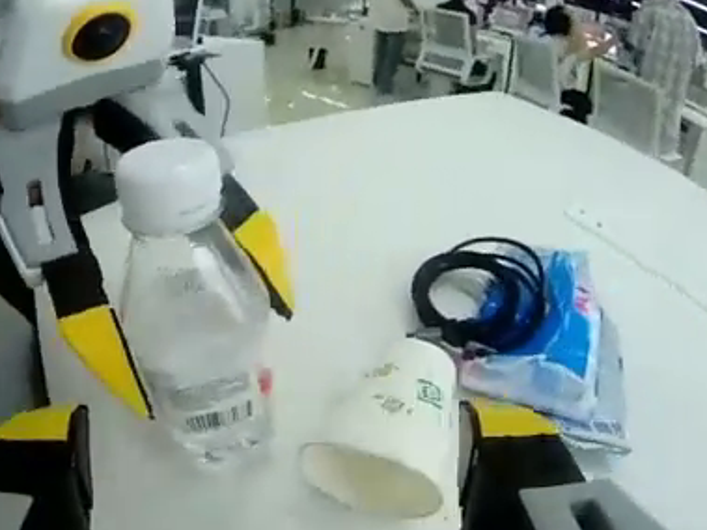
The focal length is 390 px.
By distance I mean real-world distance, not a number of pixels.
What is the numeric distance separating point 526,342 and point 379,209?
0.240m

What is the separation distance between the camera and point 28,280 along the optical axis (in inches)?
4.22

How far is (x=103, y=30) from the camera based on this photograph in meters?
0.094

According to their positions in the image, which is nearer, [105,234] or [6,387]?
[6,387]

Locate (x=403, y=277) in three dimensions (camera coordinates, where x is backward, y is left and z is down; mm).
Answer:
(-349, -45, 11)

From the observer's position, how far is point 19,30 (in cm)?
7.6

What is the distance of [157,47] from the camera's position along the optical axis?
0.124m

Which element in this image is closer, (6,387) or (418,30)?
(6,387)

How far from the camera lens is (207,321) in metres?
0.124

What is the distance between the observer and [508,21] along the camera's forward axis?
290.9 centimetres

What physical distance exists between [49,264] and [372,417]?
0.149m

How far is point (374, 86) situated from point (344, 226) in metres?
3.832

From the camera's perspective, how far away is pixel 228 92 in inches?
73.30

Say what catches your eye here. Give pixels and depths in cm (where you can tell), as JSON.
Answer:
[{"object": "blue packet", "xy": [562, 349], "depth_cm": 22.9}, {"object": "coiled black cable", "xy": [482, 295]}]

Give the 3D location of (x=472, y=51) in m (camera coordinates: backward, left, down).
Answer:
(-2.612, -0.989, -1.584)

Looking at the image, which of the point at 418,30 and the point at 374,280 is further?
the point at 418,30

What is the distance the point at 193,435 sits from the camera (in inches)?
6.03

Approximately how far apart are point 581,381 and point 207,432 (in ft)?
0.719
